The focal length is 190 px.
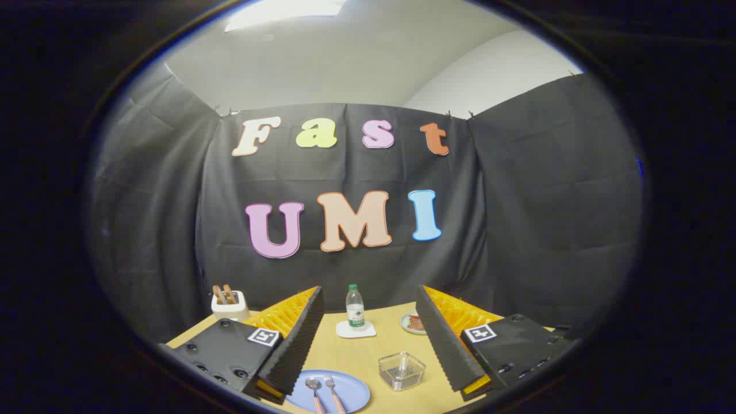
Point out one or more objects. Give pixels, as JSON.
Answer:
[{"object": "wire cutlery holder", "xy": [402, 370]}, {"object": "plate", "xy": [353, 397]}, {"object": "spoon", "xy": [314, 386]}]

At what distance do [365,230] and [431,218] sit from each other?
14.29 inches

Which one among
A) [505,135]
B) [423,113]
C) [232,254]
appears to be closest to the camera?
[232,254]

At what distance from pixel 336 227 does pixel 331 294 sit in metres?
0.381

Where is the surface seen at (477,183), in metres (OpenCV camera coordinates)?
(0.653, -0.220, 1.027)

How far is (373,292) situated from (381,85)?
2.535 m

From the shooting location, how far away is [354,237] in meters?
0.886

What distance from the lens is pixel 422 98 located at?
1810 mm

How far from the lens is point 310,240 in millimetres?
840

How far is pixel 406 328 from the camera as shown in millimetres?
545

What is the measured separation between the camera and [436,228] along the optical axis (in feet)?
3.194

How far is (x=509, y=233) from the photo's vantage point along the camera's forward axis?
0.819 metres

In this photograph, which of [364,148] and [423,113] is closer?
[364,148]

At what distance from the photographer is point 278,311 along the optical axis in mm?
88

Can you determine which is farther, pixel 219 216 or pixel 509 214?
pixel 509 214

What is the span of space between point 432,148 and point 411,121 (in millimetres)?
249

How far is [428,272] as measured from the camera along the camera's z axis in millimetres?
919

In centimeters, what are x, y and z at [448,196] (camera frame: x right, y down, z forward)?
(43.4, -11.6, 101.4)
